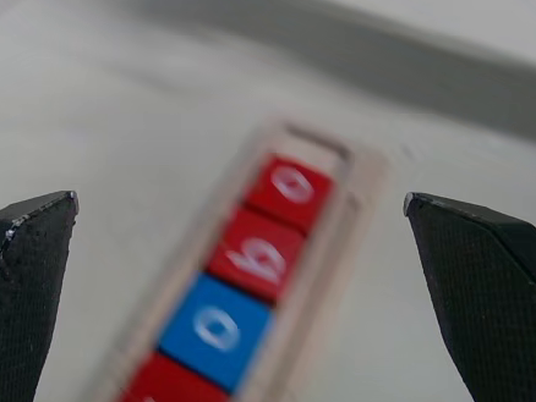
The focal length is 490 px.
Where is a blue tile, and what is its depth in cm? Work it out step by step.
Pixel: (215, 331)
Opposite edges: (194, 369), (240, 293)
Span in the image = √((240 − 194)² + (369 − 293)²) = 89 px
True span ≈ 3.2 cm
Distance = focal length × true span ÷ span in the image = 490 × 3.2 ÷ 89 = 17.6 cm
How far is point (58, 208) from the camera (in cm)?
9.5
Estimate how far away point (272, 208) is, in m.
0.205
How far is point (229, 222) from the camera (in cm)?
20.0
